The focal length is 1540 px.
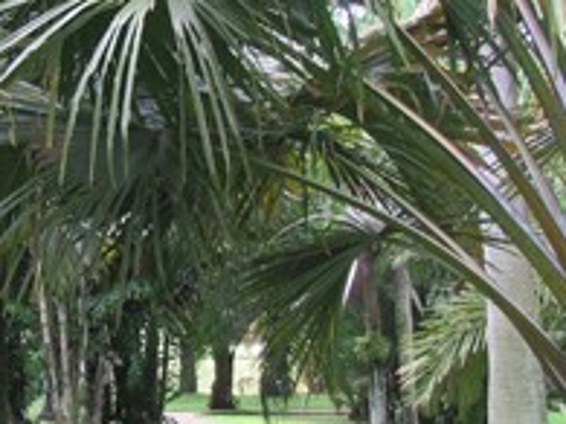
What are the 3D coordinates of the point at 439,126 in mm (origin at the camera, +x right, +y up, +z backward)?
(796, 435, -7862)

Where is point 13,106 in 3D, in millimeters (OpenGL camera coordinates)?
(-1308, 513, -7410)

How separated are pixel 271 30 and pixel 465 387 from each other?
44.6 feet

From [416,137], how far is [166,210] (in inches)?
53.1

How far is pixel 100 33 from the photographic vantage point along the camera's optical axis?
6.71 metres

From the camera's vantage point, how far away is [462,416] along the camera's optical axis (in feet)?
89.3

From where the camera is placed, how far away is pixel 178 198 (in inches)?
299

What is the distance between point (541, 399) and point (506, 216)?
9.42 metres

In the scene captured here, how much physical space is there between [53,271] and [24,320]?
11.7 m

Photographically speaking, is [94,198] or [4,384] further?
[4,384]

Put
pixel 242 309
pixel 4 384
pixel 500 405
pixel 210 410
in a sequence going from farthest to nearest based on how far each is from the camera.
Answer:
pixel 210 410 > pixel 500 405 > pixel 4 384 > pixel 242 309

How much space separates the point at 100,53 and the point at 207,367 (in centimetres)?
4746

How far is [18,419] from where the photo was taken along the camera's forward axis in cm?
2010

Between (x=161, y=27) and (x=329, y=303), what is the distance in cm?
308

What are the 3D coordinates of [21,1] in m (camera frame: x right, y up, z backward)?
(-0.95, 0.76, -5.56)

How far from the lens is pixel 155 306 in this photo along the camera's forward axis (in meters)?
11.6

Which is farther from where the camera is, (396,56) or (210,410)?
(210,410)

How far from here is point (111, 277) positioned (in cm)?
1270

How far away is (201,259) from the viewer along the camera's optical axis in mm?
8236

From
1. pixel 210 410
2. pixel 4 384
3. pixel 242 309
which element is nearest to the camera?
pixel 242 309

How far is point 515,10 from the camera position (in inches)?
286

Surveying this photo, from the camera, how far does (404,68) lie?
24.0 feet

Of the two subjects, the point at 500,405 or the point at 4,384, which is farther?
the point at 500,405
